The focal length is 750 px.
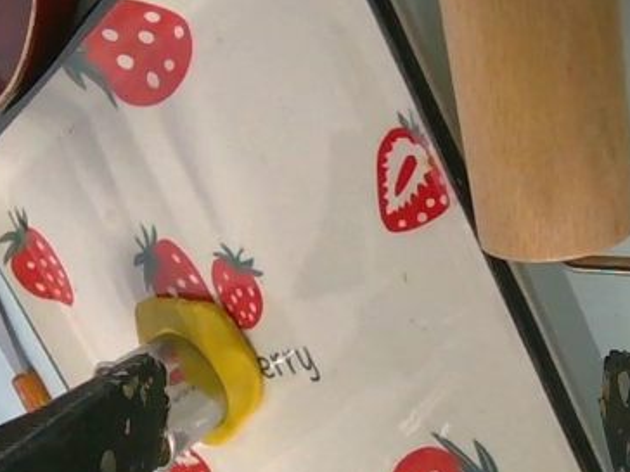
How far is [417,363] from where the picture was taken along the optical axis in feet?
0.885

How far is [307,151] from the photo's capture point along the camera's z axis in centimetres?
26.7

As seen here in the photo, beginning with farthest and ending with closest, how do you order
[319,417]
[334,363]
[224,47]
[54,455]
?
[319,417]
[334,363]
[224,47]
[54,455]

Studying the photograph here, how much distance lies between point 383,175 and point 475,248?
0.129 ft

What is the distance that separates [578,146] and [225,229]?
0.185m

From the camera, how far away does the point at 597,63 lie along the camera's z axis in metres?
0.158

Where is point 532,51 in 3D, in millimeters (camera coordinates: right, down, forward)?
(46, -39, 157)

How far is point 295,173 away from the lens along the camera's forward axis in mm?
275

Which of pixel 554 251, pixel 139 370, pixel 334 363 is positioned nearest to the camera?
pixel 139 370

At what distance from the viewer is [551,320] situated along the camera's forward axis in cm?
22.2

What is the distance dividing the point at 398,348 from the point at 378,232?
0.153 feet

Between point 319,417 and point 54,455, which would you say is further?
point 319,417

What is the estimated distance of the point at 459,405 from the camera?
263 millimetres

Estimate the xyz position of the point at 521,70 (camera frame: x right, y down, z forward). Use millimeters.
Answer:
(45, -36, 159)

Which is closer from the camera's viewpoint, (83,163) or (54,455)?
(54,455)

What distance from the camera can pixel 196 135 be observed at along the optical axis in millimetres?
307

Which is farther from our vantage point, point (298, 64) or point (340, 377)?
point (340, 377)

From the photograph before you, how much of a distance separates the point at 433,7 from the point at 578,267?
84mm

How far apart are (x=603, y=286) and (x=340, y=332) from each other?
116 mm

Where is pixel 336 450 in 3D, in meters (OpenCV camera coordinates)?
(0.010, 0.096, 0.329)

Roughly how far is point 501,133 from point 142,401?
0.095 m

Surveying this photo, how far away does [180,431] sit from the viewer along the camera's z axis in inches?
13.80

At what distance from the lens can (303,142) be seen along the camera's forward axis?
0.266m
